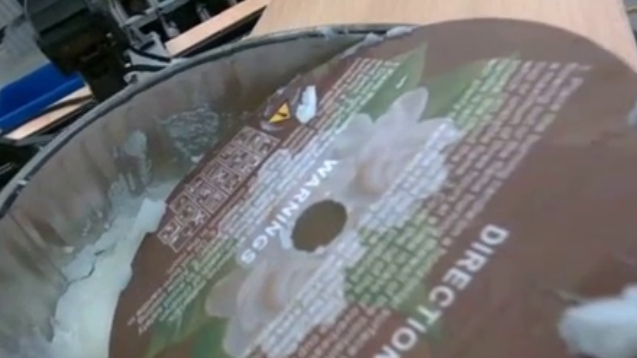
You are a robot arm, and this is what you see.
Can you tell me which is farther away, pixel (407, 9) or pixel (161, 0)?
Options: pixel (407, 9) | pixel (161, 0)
pixel (161, 0)

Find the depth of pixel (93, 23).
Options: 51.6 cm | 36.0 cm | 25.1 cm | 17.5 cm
51.6 cm

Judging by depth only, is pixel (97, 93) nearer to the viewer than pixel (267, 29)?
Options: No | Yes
No

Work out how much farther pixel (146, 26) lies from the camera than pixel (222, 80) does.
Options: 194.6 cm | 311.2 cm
194.6 cm

